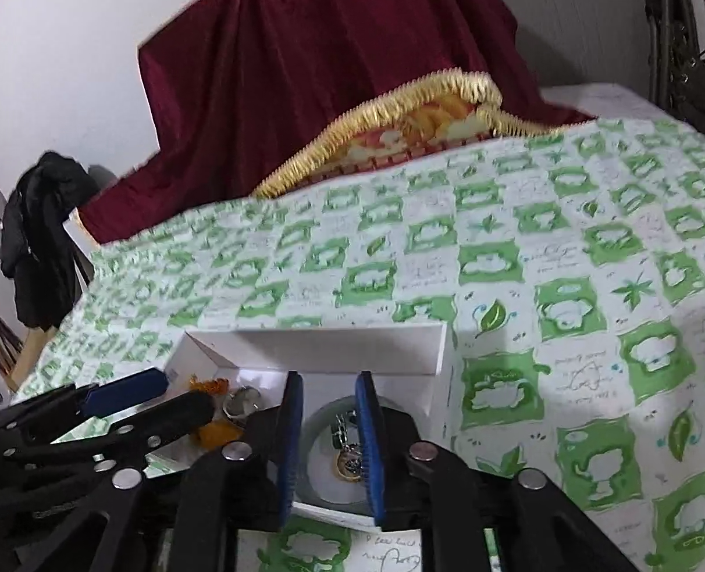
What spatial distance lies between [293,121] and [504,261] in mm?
304

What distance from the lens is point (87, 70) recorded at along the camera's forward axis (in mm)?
668

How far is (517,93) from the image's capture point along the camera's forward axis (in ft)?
1.077

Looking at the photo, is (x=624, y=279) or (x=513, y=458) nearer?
(x=513, y=458)

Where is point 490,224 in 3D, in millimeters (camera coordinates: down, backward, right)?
(-50, -268, 110)

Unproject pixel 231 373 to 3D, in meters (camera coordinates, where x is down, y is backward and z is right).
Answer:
(0.066, -0.251, -0.090)

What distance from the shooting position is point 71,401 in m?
0.150

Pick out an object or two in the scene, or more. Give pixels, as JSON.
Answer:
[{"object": "pale green jade bangle", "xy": [315, 438]}, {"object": "chain", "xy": [342, 429]}]

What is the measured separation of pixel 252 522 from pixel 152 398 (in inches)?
7.05

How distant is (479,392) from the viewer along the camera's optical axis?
0.175m

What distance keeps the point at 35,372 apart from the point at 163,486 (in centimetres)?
57.6

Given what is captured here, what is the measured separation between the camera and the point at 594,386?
0.147m

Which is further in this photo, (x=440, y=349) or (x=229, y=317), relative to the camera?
(x=229, y=317)

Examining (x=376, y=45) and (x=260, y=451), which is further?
(x=376, y=45)

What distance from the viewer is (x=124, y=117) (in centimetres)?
77.1

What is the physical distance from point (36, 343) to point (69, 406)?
1335mm

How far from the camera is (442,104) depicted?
1.203 ft

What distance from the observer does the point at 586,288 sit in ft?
0.620
